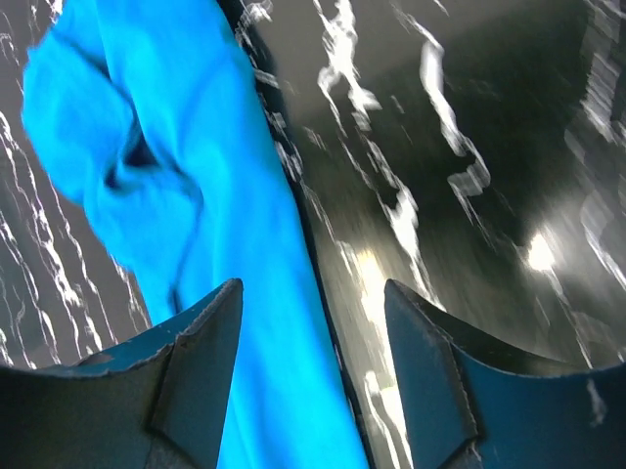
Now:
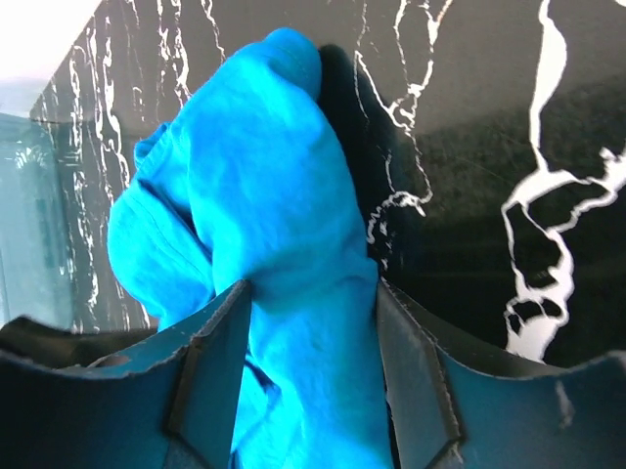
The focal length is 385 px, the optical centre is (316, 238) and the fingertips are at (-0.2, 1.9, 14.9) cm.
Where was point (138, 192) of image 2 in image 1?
[55, 45]
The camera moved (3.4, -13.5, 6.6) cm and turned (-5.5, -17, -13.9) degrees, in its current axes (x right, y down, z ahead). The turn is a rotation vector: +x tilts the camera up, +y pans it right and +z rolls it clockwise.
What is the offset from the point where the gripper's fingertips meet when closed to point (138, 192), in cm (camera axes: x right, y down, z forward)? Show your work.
In image 1: (55, 45)
Lens distortion: small
With the camera's turn undone = (55, 45) rotated by (5.5, 17, 13.9) degrees = (238, -17)
Disparity in y = -17 − 192 = -209 px
Pixels from centre = -17 − 238 = -255 px
Depth = (focal length × move down − pixels from centre × move ahead) ÷ disparity = (385 × (-13.5) − (-255) × 6.6) ÷ (-209) = (-5197.5 − (-1683)) ÷ (-209) = -3514.5 ÷ (-209) = 16.8 cm
Right of the camera = (x − centre x) × depth ÷ focal length = (138 − 316) × 16.8 ÷ 385 = -7.8 cm
Down from the camera = (y − centre y) × depth ÷ focal length = (192 − 238) × 16.8 ÷ 385 = -2.0 cm
From the fingertips = (right, down, depth) − fingertips = (-7.8, -2.0, 16.8) − (-0.2, 1.9, 14.9) = (-7.6, -3.9, 1.9) cm
Between the fingers? no
